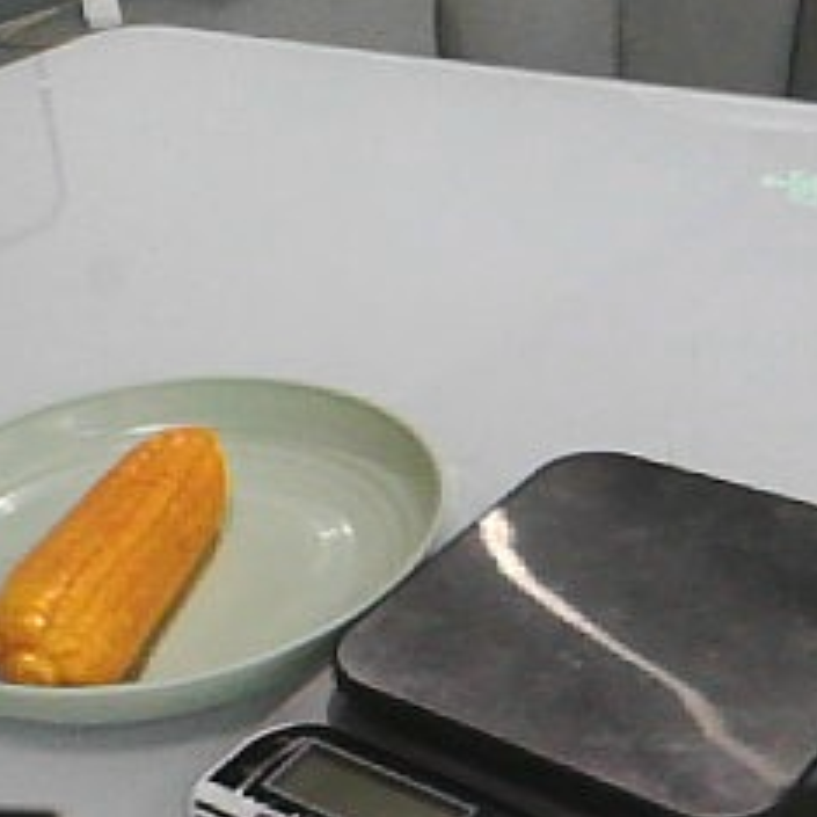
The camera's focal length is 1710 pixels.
**Of the scale seen at (651, 651) and the corn, which is physically wider?**
The scale

**What displacement of the scale seen at (651, 651), in camera-frame left/right, up/down and forward/back, would make it coincide with the corn seen at (81, 610)?**
Left by 0.159 m, then up by 0.007 m, then forward by 0.043 m

